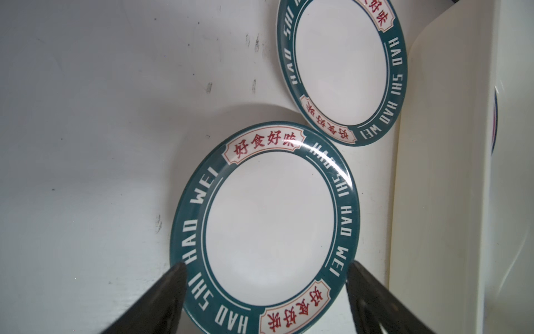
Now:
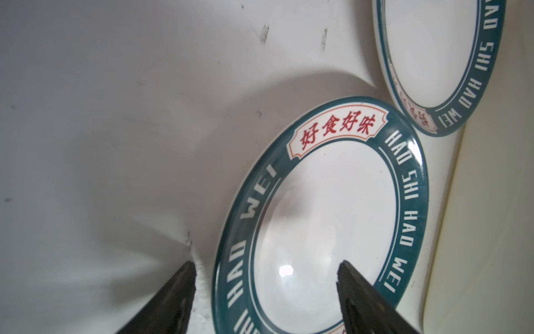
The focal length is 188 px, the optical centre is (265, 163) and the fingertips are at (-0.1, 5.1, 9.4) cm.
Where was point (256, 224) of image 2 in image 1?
[205, 209]
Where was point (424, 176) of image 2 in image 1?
[349, 177]
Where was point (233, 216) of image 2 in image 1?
[183, 200]
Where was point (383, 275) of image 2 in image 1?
[328, 261]
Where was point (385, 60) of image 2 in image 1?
[294, 96]
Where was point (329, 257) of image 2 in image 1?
[275, 242]
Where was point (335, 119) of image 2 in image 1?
[260, 137]
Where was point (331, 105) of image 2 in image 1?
[253, 127]
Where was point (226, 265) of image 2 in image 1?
[181, 234]
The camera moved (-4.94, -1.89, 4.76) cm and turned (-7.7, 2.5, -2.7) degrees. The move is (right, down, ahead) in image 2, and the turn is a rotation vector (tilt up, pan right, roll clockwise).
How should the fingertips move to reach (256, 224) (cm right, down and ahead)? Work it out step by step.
Same point in image 1: (205, 209)
Lens distortion: small
Corrected for the turn = (205, 209) rotated by (7.7, -2.5, 2.7) degrees = (196, 180)
Shift in x = 196 - 256 = -60 px
Pixels from centre = 196 - 265 = -69 px
Depth = (focal length × move right - pixels from centre × move ahead) / shift = (188 × (-4.94) - (-69) × 4.76) / (-60) = (-928.72 - (-328.44)) / (-60) = -600.28 / (-60) = 10.0 cm
Right of the camera = (x - centre x) × depth / focal length = (256 - 265) × 10.0 / 188 = -0.5 cm
Down from the camera = (y - centre y) × depth / focal length = (224 - 163) × 10.0 / 188 = 3.2 cm
Offset = (right, down, depth) - fingertips = (-0.5, 3.2, 10.0) - (-0.1, 5.1, 9.4) = (-0.4, -1.9, 0.6) cm
Would the fingertips close on that exact spot? maybe
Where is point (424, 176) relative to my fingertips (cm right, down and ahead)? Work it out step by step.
Same point in image 1: (349, 177)
Lens distortion: small
Corrected for the turn = (349, 177) rotated by (7.7, -2.5, 2.7) degrees = (339, 155)
Shift in x = 339 - 424 = -85 px
Pixels from centre = 339 - 265 = 74 px
Depth = (focal length × move right - pixels from centre × move ahead) / shift = (188 × (-4.94) - 74 × 4.76) / (-85) = (-928.72 - 352.24) / (-85) = -1280.96 / (-85) = 15.1 cm
Right of the camera = (x - centre x) × depth / focal length = (424 - 265) × 15.1 / 188 = 12.8 cm
Down from the camera = (y - centre y) × depth / focal length = (176 - 163) × 15.1 / 188 = 1.0 cm
Offset = (right, down, depth) - fingertips = (12.8, 1.0, 15.1) - (-0.1, 5.1, 9.4) = (12.9, -4.1, 5.7) cm
Would the fingertips close on that exact spot? no
